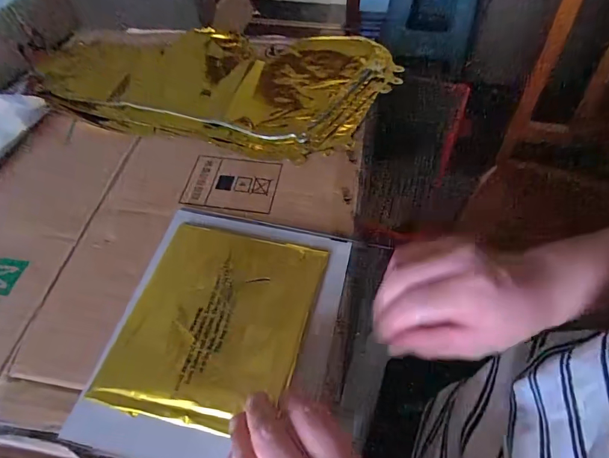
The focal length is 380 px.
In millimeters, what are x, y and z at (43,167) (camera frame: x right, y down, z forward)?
(-268, -63, 394)

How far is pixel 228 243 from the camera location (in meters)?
0.330

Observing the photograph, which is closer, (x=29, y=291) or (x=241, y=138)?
(x=29, y=291)

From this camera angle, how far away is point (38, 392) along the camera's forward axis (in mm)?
277

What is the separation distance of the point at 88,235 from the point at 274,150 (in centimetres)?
19.7

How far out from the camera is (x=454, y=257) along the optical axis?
0.790 ft

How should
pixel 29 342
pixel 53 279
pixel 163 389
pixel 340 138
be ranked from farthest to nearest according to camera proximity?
pixel 340 138, pixel 53 279, pixel 29 342, pixel 163 389

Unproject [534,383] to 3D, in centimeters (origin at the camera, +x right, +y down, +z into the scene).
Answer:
(15.5, 10.4, 25.9)

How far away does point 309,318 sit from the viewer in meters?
0.300

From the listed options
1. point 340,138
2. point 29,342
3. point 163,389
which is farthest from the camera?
point 340,138

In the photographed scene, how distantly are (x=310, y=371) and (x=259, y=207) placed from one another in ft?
0.518

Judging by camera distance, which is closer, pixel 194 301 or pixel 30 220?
pixel 194 301

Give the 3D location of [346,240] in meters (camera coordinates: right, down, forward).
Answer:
(0.036, 0.010, 0.333)

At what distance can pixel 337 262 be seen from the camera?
0.323 m

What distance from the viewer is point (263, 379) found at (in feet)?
0.880

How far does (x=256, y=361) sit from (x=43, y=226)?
24.4cm

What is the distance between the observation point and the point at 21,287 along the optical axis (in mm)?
328

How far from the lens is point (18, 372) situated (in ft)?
0.937

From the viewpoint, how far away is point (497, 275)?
0.226 m

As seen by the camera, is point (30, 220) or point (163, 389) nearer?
point (163, 389)

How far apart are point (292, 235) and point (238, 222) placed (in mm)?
52

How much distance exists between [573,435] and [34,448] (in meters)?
0.333

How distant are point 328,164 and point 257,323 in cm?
18.5
